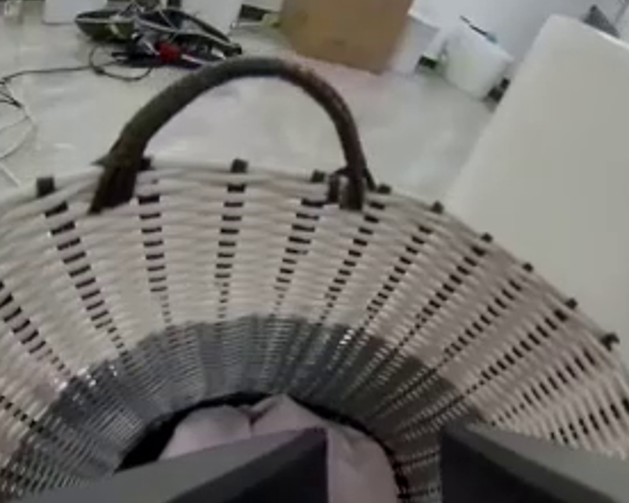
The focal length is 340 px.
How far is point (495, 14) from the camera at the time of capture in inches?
100.56

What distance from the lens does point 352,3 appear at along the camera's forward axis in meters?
1.673

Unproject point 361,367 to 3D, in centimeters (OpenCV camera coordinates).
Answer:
(4.3, 11.2, 31.6)

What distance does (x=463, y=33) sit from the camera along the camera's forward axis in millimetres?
2497

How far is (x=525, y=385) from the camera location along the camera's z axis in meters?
0.237

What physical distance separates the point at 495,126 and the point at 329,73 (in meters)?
1.640

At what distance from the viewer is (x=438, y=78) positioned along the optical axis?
2.620m

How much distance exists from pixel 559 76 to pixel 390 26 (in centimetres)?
196.9

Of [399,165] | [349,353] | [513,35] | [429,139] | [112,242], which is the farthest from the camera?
[513,35]

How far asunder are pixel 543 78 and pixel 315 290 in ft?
0.948

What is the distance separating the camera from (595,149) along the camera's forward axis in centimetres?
22.1

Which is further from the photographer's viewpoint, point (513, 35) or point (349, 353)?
point (513, 35)

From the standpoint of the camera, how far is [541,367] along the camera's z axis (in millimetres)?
225

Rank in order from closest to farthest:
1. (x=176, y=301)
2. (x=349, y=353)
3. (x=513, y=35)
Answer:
(x=176, y=301), (x=349, y=353), (x=513, y=35)

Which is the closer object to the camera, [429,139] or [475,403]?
[475,403]

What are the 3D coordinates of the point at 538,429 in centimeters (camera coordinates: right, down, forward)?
(18.2, 15.1, 22.5)

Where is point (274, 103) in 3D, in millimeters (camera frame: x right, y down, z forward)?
(-161, -559, 1258)

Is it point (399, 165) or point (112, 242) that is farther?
point (399, 165)

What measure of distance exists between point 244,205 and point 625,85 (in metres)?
0.301

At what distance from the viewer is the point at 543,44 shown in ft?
0.847

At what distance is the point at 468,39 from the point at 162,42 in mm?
2452

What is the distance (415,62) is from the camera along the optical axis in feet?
7.347

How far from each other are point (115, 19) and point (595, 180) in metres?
1.749
